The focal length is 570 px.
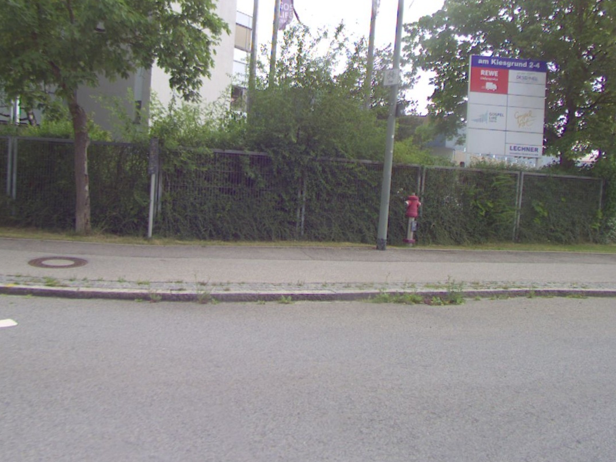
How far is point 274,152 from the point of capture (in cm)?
1104

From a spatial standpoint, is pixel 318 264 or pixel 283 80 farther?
pixel 283 80

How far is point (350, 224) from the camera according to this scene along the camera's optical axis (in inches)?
476

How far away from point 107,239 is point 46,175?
2281 millimetres

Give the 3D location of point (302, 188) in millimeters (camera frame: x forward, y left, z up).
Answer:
(11552, 132, 827)

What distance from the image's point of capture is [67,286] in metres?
6.26

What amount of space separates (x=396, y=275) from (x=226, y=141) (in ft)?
14.2

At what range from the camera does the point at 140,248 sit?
879 cm

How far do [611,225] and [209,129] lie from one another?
11.7 metres

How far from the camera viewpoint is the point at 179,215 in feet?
33.9

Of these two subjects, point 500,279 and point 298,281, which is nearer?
point 298,281

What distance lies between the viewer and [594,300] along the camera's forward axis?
8225 millimetres

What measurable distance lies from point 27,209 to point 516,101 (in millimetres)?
11812

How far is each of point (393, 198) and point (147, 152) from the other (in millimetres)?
5480

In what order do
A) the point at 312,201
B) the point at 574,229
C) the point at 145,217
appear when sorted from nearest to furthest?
the point at 145,217
the point at 312,201
the point at 574,229

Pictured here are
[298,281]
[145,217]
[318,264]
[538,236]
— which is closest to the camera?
[298,281]

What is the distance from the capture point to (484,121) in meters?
14.8

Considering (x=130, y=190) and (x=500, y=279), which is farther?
(x=130, y=190)

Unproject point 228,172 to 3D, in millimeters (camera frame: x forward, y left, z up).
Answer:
(10916, 1550, 1076)

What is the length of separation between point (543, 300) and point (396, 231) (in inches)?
191

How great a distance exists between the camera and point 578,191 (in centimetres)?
1540

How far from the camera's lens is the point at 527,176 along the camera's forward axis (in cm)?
1444

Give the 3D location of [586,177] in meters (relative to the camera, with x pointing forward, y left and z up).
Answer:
(15.49, -7.10, 1.35)
